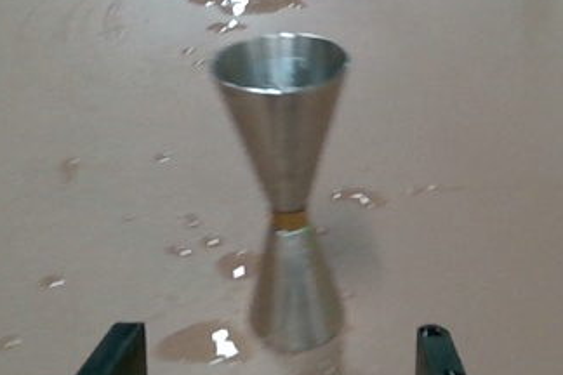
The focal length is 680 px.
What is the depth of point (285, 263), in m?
0.270
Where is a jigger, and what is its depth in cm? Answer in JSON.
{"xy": [294, 96], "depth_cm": 21.8}
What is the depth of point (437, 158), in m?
0.390
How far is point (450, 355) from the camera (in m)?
0.142
